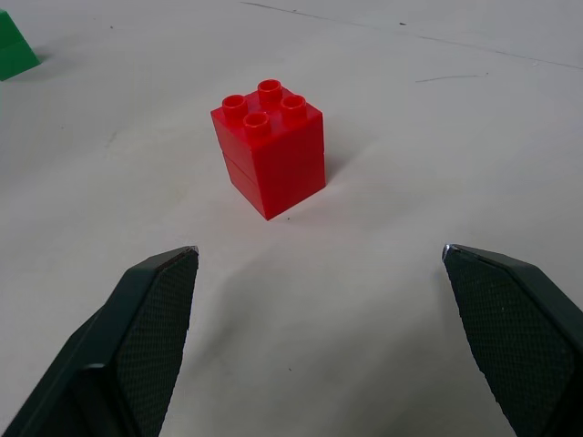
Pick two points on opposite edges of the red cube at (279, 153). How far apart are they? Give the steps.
Physical size ~ 4.5 cm
Opposite edges: (252, 92), (300, 201)
Apparent size = sqrt((300 - 252)**2 + (201 - 92)**2) = 119 px
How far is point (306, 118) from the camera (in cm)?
12.5
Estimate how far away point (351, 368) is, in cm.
10.0
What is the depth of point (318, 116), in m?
0.125
